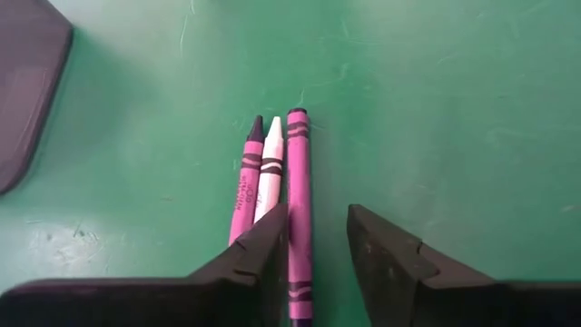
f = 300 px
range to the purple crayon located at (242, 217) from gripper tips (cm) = 3
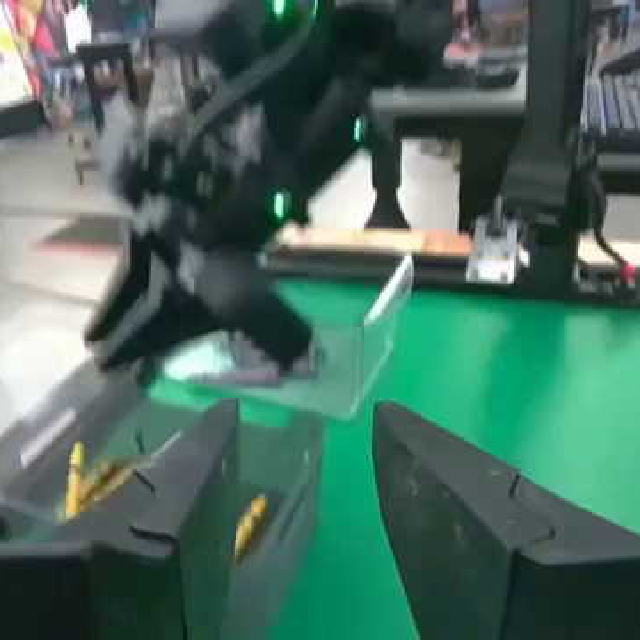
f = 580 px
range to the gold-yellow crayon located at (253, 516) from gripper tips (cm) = 31
